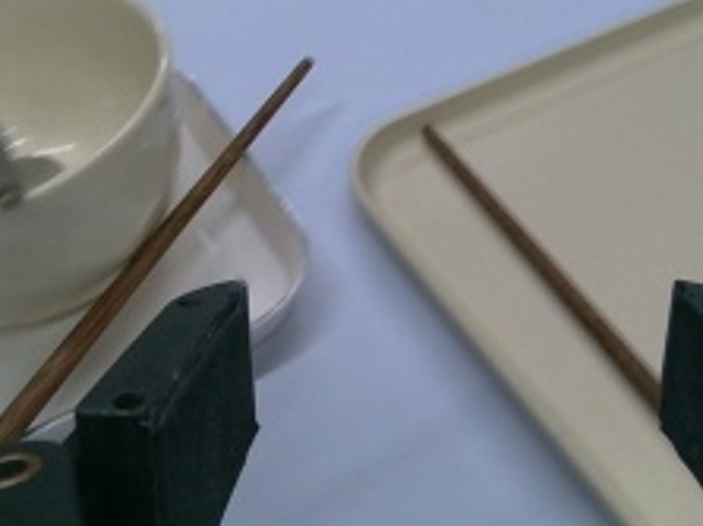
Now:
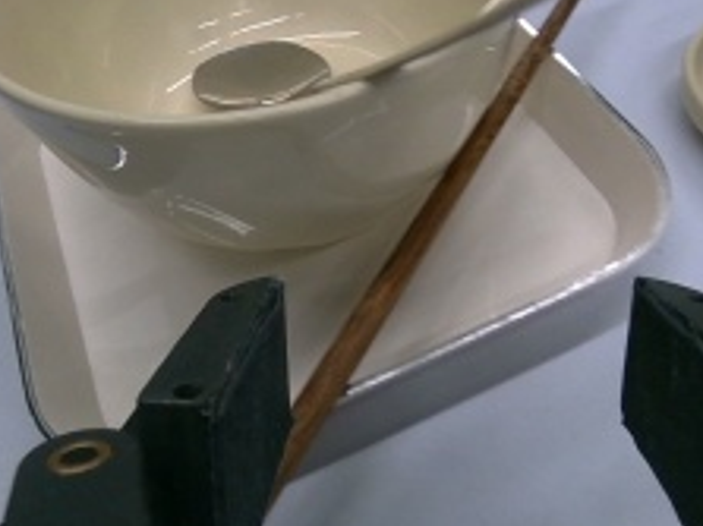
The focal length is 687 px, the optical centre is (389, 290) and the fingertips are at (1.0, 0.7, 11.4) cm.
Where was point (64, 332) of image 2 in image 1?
out of view
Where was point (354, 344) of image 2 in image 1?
[33, 396]
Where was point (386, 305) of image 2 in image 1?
[64, 364]
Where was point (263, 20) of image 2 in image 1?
[5, 145]
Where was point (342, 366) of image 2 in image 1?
[21, 415]
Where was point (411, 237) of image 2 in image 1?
[94, 311]
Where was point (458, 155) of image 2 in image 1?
[143, 245]
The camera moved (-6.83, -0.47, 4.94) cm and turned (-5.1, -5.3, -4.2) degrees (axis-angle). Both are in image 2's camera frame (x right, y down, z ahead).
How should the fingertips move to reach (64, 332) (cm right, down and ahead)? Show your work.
Same point in image 1: out of view, so can't triangulate
Estimated depth ≈ 16.0 cm
Right of the camera = (x - centre x) · depth / focal length = (64 - 389) · 16.0 / 687 = -7.6 cm
Down from the camera = (y - centre y) · depth / focal length = (332 - 290) · 16.0 / 687 = 1.0 cm
From the fingertips = (right, down, depth) - fingertips = (-7.6, 1.0, 16.0) - (1.0, 0.7, 11.4) = (-8.6, 0.3, 4.6) cm
Between the fingers? no
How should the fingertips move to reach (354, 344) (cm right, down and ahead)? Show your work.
Same point in image 1: (33, 396)
Lens distortion: small
With the camera's turn undone = (33, 396) rotated by (5.1, 5.3, 4.2) degrees = (108, 308)
Disparity in x = 108 - 354 = -246 px
Pixels from centre = 108 - 389 = -281 px
Depth = (focal length · move right - pixels from centre · move ahead) / disparity = (687 · (-6.83) - (-281) · 4.94) / (-246) = (-4692.21 - (-1388.14)) / (-246) = -3304.07 / (-246) = 13.4 cm
Right of the camera = (x - centre x) · depth / focal length = (354 - 389) · 13.4 / 687 = -0.7 cm
Down from the camera = (y - centre y) · depth / focal length = (344 - 290) · 13.4 / 687 = 1.1 cm
From the fingertips = (right, down, depth) - fingertips = (-0.7, 1.1, 13.4) - (1.0, 0.7, 11.4) = (-1.7, 0.4, 2.0) cm
Between the fingers? no
